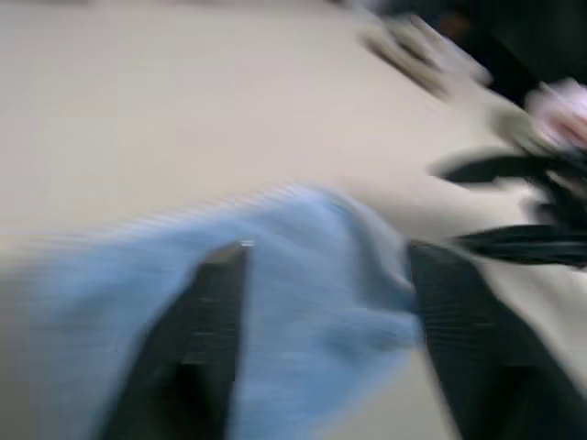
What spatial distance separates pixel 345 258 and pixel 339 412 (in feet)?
0.332

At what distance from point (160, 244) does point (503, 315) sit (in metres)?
0.173

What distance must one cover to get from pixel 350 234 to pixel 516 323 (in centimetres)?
19.9

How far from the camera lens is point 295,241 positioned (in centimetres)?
24.3

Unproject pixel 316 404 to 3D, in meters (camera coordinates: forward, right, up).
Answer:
(0.167, 0.011, -0.085)

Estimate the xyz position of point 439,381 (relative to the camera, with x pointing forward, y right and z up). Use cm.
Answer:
(8.1, 3.3, -3.6)

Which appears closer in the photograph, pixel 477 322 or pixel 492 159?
pixel 477 322

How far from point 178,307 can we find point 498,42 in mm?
1082

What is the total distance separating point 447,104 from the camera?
1.875ft

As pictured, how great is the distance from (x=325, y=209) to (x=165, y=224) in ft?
0.391

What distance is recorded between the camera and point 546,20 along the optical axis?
0.843 meters

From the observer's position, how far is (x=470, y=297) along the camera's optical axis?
0.073m

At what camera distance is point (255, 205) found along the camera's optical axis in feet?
0.843

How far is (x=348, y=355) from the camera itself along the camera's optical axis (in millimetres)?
188

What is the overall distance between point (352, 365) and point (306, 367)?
2.5cm

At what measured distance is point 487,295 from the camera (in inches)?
2.84

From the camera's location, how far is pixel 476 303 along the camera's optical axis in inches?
2.80

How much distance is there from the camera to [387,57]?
25.12 inches

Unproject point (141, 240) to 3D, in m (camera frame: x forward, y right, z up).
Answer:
(0.197, -0.082, -0.010)

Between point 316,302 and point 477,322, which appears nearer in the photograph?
point 477,322
